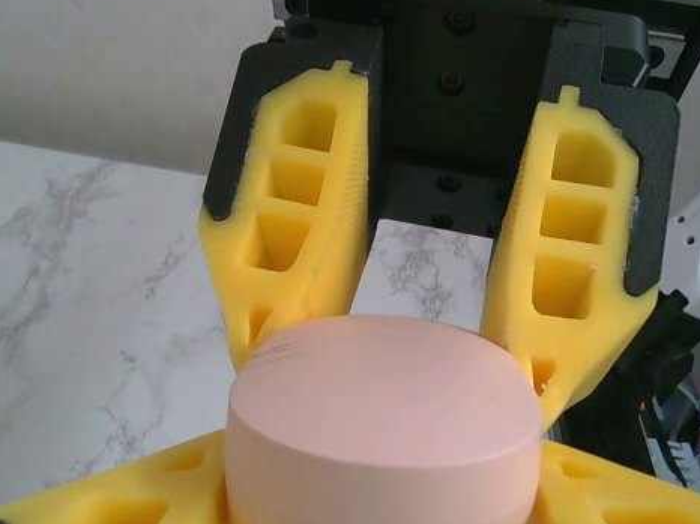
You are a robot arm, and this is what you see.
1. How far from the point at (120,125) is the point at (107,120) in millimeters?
Around 16 millimeters.
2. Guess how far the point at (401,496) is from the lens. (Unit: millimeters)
Looks like 56 millimeters.
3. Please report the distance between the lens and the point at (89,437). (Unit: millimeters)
I'd estimate 424 millimeters.
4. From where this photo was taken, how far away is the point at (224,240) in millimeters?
Looks like 104 millimeters.
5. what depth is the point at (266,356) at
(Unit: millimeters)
Its depth is about 78 millimeters.
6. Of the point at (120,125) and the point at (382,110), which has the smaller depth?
I'd say the point at (382,110).
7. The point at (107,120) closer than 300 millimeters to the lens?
no
